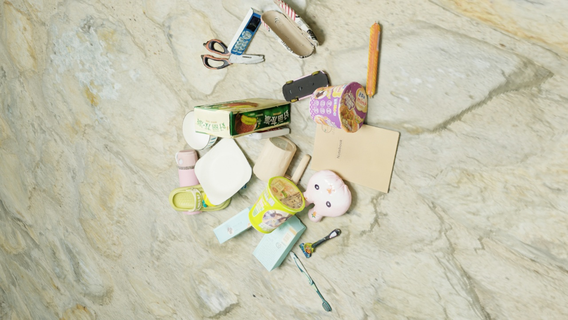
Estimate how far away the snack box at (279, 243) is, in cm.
113.0
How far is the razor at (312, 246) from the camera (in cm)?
107.1
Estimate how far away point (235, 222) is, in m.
1.156
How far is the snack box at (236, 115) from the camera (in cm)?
98.7
